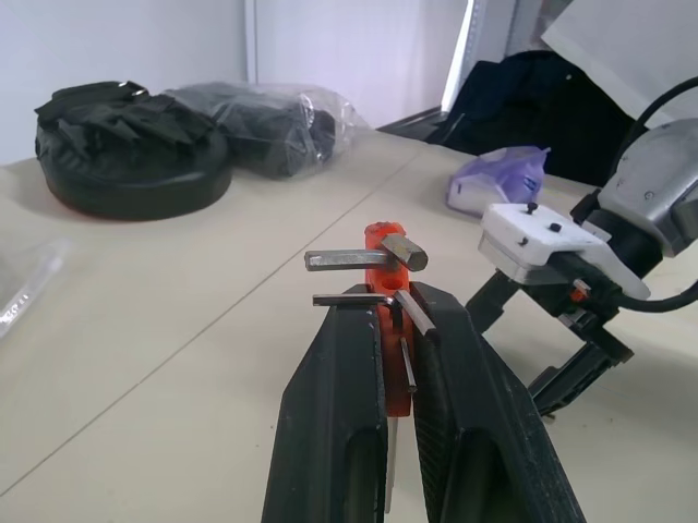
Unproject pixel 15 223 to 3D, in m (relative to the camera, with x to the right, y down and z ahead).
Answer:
(-0.321, -0.040, 0.414)

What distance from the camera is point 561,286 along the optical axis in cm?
22.0

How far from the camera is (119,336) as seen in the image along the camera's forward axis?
306 mm

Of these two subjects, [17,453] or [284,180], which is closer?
[17,453]

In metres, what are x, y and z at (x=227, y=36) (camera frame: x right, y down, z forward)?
(-0.269, -0.514, 0.959)

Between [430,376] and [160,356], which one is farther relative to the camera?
[160,356]

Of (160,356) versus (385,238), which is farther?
(160,356)

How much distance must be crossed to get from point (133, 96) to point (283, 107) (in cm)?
17.8

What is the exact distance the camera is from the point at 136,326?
31.6cm

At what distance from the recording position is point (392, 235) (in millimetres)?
102

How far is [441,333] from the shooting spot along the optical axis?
0.238 feet

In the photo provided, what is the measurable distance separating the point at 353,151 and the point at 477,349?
1.996 ft

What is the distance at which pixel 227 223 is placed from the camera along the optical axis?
0.454m

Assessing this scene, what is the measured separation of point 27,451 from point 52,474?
0.023 m

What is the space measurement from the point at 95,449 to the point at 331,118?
466 mm

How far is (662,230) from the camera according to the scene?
0.227 m

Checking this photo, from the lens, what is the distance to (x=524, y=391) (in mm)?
66
